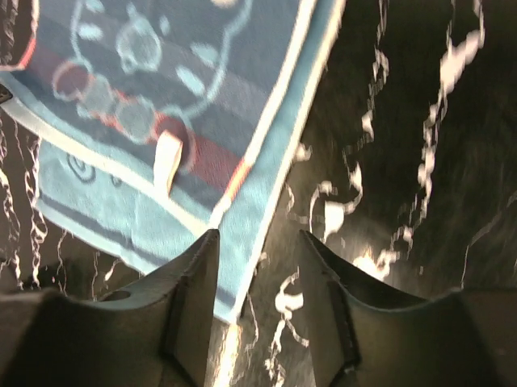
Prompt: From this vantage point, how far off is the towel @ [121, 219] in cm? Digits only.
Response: 28.1

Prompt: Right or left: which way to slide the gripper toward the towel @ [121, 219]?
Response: left

